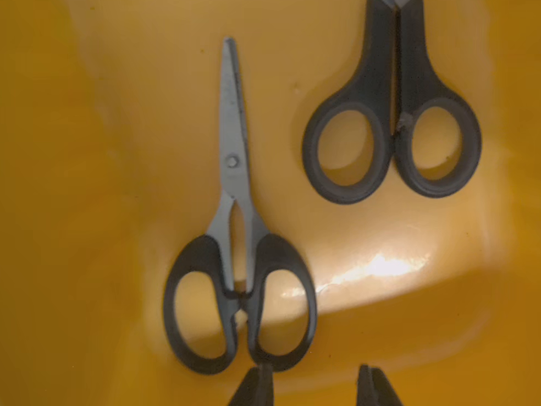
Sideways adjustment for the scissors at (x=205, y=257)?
Left 4.6 cm.
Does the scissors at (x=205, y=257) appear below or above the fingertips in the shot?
Above.
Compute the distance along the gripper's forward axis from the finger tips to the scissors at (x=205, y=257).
Around 5.2 cm.
